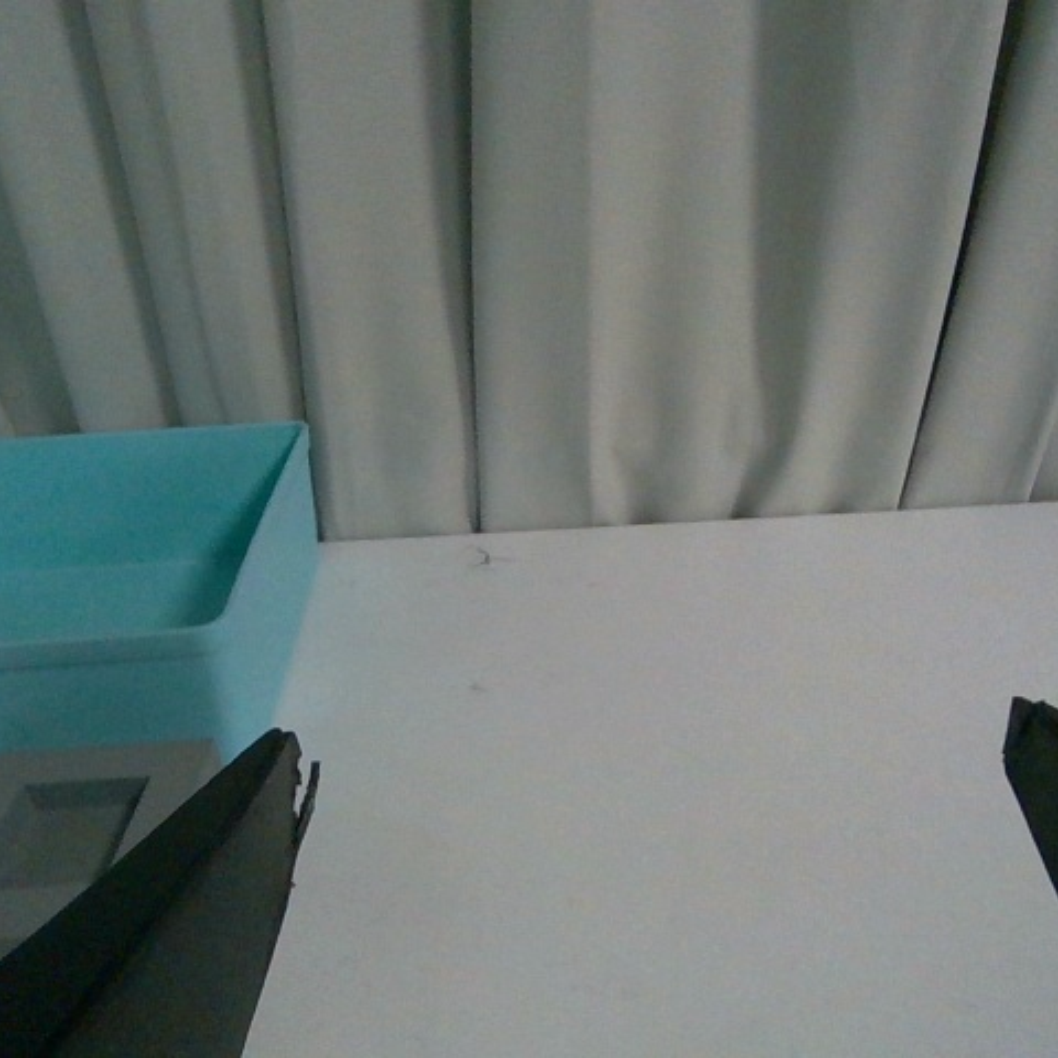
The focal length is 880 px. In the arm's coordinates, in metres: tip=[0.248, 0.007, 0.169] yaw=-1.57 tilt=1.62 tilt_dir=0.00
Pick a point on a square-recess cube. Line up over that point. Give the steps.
Square-recess cube: at (29, 847)
Where the gripper would land: below the image
Offset right in the image ≈ -0.216 m
Offset up in the image ≈ 0.166 m
Image right, in the arm's axes = (cos(yaw), sin(yaw)) = (cos(-1.57), sin(-1.57)) = (0.001, -1.000)
Image up, in the arm's axes = (-sin(yaw), cos(yaw)) = (1.000, 0.001)
Move = offset right · image right + offset up · image up = -0.216 · (0.001, -1.000) + 0.166 · (1.000, 0.001) = (0.166, 0.216) m
Target = tip + move = (0.248, 0.007) + (0.166, 0.216) = (0.414, 0.223) m
Distance to move = √(0.166² + 0.216²) = 0.272 m
Lined up already (within 0.02 m)? 0.272 ≥ 0.02, so no
